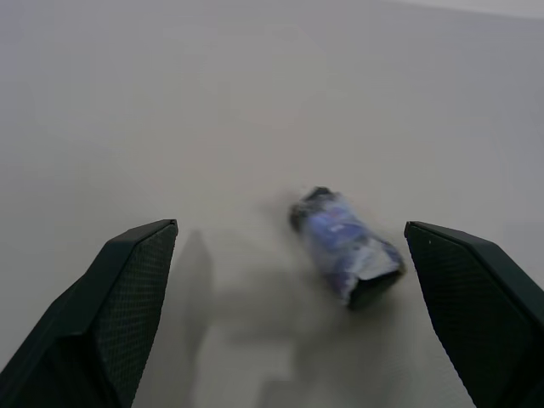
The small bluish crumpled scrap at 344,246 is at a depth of nine centimetres.
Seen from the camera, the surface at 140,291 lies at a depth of seven centimetres.
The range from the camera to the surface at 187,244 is eleven centimetres.
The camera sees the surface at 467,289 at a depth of seven centimetres.
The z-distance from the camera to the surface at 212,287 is ten centimetres.
